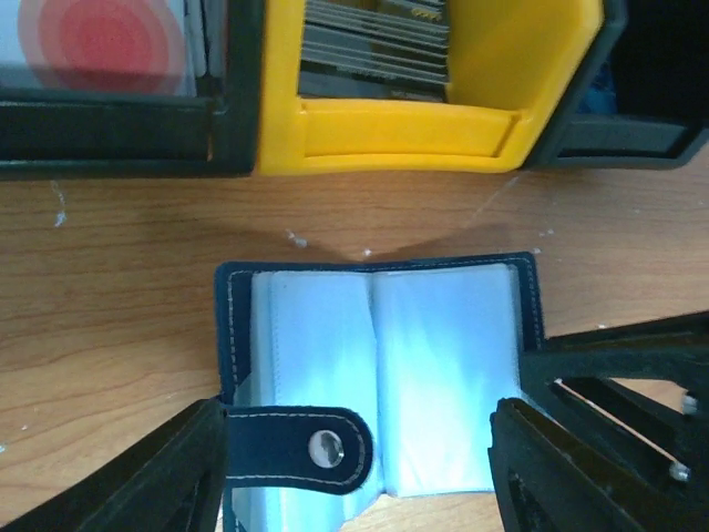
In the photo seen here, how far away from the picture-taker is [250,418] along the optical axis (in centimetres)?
12.0

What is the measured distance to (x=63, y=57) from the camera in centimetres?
15.7

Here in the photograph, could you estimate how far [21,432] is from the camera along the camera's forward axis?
15.0 cm

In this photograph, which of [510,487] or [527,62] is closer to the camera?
[510,487]

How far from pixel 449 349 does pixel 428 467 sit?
0.05 metres

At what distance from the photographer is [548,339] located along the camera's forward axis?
0.631 ft

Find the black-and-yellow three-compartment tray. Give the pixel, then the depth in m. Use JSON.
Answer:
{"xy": [388, 134], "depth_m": 0.165}

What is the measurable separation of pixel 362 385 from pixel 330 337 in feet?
0.08

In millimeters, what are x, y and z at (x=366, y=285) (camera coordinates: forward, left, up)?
(175, -6, -7)

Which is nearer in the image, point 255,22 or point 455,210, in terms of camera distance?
point 255,22

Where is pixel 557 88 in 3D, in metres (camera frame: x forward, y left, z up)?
(0.172, -0.083, 0.072)

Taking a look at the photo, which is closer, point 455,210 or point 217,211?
point 217,211

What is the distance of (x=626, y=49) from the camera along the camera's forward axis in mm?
259

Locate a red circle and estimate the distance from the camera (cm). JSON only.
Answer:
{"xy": [105, 44], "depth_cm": 16.2}

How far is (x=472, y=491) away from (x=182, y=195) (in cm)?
17.2

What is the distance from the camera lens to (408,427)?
175 mm

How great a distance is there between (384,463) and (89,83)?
0.19m

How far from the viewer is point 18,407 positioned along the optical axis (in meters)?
0.15

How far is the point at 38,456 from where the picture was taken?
0.497 ft
